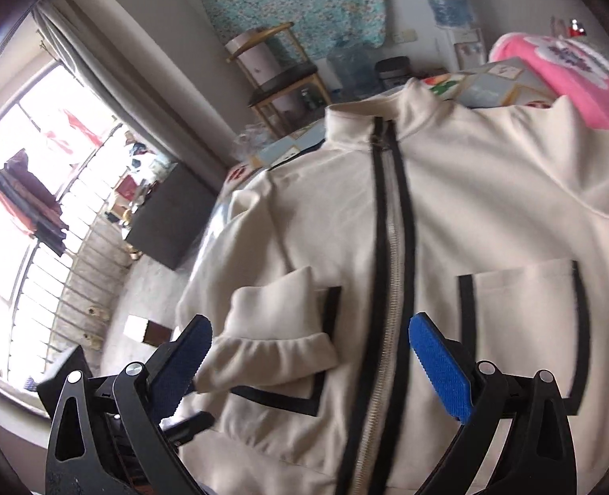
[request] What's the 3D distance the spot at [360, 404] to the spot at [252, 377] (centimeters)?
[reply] My estimate is 9.6 centimeters.
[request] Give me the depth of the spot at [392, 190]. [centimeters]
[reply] Estimated at 25.8 centimeters.
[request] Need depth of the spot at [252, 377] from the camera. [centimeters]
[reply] About 19.1 centimeters.
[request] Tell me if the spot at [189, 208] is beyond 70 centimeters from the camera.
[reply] Yep
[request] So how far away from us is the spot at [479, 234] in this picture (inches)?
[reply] Roughly 6.9 inches from the viewpoint.
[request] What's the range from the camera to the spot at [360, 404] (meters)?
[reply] The camera is 0.153 meters from the spot at [360, 404].
